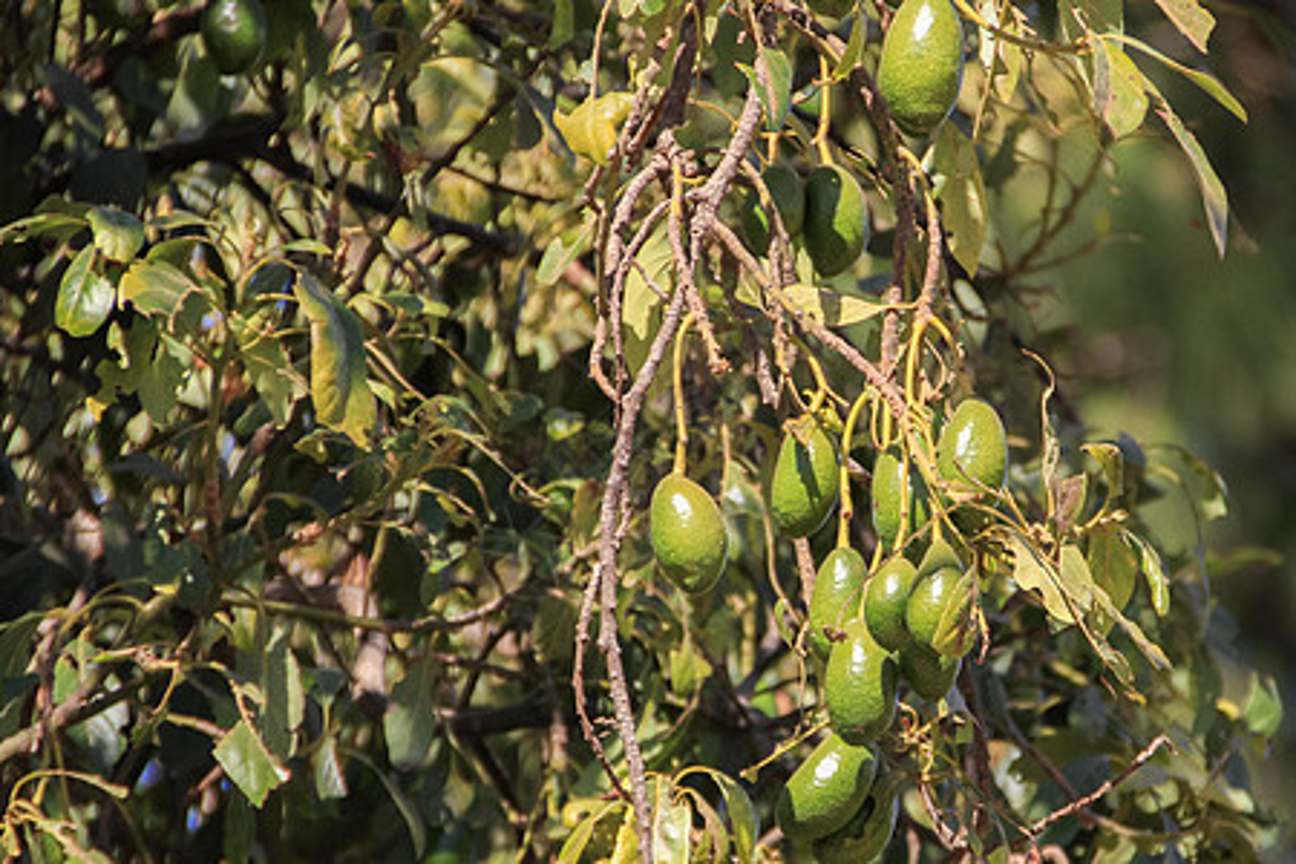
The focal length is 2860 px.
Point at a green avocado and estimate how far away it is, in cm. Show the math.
Pixel: (859, 686)
Opposite edges: (859, 620), (862, 741)
Span in the image = √((862 − 859)² + (741 − 620)²) = 121 px
Actual span ≈ 8.5 cm
Distance from the camera = focal length × actual span ÷ span in the image = 2860 × 8.5 ÷ 121 = 200.9 cm
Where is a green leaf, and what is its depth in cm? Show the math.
Pixel: (338, 361)
Opposite edges: (309, 275), (358, 444)
Span in the image = √((358 − 309)² + (444 − 275)²) = 176 px
Actual span ≈ 15.2 cm
Distance from the camera = focal length × actual span ÷ span in the image = 2860 × 15.2 ÷ 176 = 247.0 cm
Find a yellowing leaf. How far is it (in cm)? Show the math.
Pixel: (833, 306)
Opposite edges: (784, 292), (882, 312)
Span in the image = √((882 − 784)² + (312 − 292)²) = 100 px
Actual span ≈ 7.3 cm
Distance from the camera = focal length × actual span ÷ span in the image = 2860 × 7.3 ÷ 100 = 208.8 cm
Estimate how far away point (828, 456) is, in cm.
206.9
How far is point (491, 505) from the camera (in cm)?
319.0
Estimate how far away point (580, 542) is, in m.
2.942
